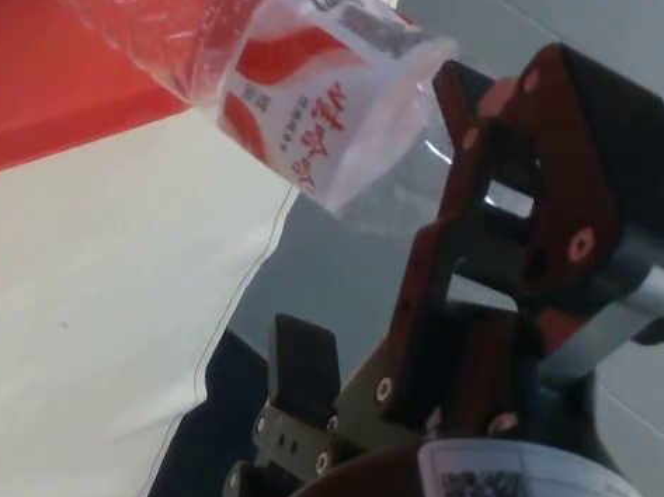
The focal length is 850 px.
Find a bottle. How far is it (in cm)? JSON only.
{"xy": [301, 63], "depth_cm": 26.4}
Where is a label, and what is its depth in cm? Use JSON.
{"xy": [324, 49], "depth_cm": 26.1}
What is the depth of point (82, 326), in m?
0.594
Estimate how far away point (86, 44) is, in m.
0.388
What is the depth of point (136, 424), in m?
0.851
